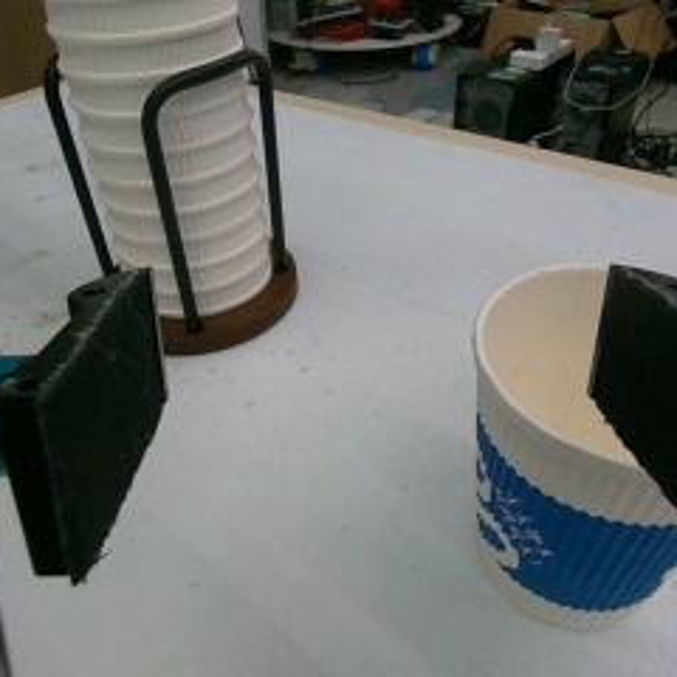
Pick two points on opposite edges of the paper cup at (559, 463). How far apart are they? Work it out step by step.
True span ≈ 10.4 cm
Edges: (499, 287), (613, 621)
Span in the image = √((613 − 499)² + (621 − 287)²) = 353 px
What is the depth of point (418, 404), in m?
0.27
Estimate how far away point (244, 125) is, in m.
0.27
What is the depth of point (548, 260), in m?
0.35
